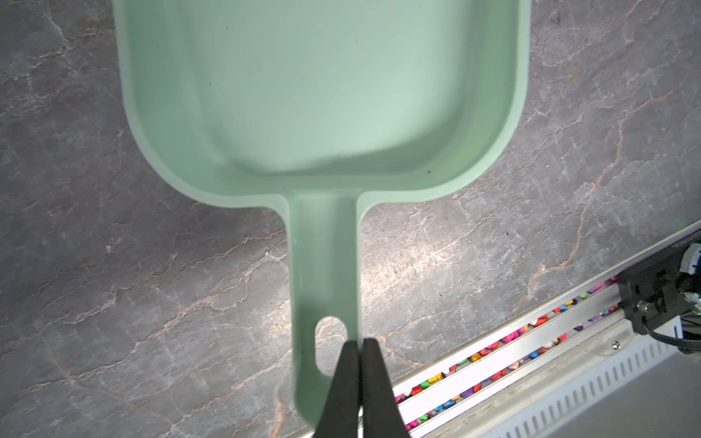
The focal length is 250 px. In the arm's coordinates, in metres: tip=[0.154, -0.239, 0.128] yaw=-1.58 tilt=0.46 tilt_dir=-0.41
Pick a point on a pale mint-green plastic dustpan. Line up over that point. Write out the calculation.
Pale mint-green plastic dustpan: at (317, 110)
Where the gripper would land: (325, 273)
Error right in the picture ≈ -0.011 m
Error up in the picture ≈ 0.097 m
Picture right, in the arm's axes = (cos(yaw), sin(yaw)) = (cos(-1.58), sin(-1.58)) = (-0.009, -1.000)
Picture up, in the arm's axes = (-sin(yaw), cos(yaw)) = (1.000, -0.009)
Move = error right × picture right + error up × picture up = -0.011 × (-0.009, -1.000) + 0.097 × (1.000, -0.009) = (0.097, 0.010) m
New position = tip + move = (0.154, -0.239) + (0.097, 0.010) = (0.251, -0.229) m
Length of the move = √(0.097² + 0.010²) = 0.098 m
Lined up before the move (within 0.02 m)? 0.098 ≥ 0.02, so no
